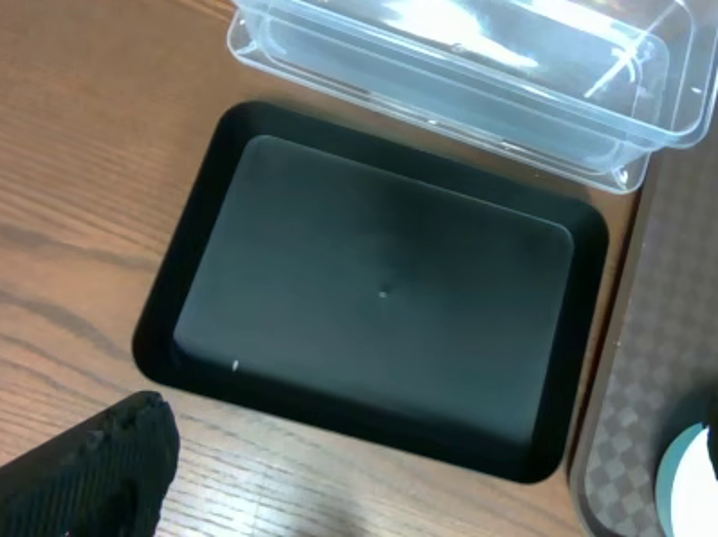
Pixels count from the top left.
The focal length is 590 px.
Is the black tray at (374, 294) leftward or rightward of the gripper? Left.
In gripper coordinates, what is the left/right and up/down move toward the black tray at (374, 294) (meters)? 0.043 m to the left, 0.153 m down.
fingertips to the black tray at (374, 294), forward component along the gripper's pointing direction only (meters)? 0.263 m.
